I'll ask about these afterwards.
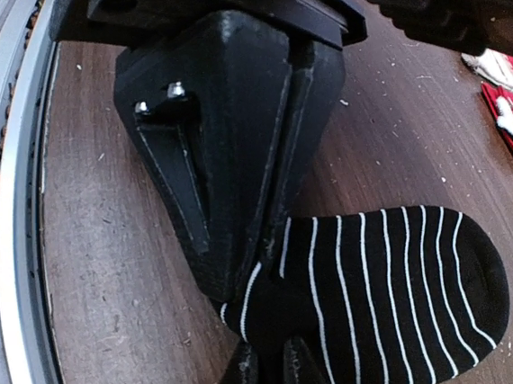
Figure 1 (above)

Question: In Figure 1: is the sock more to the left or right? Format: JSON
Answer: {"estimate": "right"}

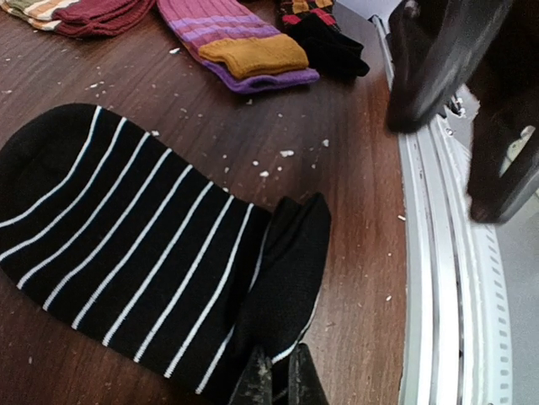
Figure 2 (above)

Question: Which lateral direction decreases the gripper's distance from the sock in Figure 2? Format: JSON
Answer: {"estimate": "left"}

